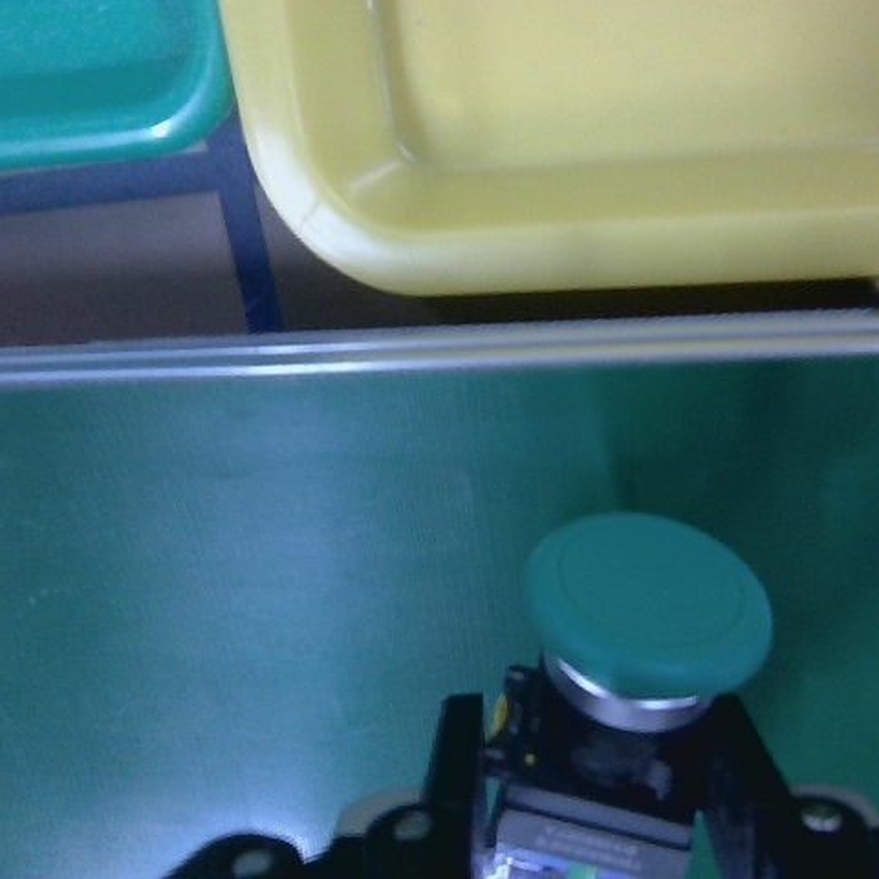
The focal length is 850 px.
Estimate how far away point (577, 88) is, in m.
0.195
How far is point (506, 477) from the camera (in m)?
0.160
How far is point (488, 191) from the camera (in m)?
0.197
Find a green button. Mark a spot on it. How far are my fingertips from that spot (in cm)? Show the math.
Where the fingertips would meet: pixel (590, 746), depth ≈ 16.0 cm
Green button: pixel (643, 603), depth ≈ 14.1 cm
Ahead = object depth - fingertip depth = 14.1 - 16.0 = -1.9 cm
Right of the fingertips ≈ 0.7 cm
Down from the fingertips ≈ -3.1 cm
Total distance = √(ahead² + right² + down²) = √((-1.9)² + 0.7² + (-3.1)²) = 3.7 cm
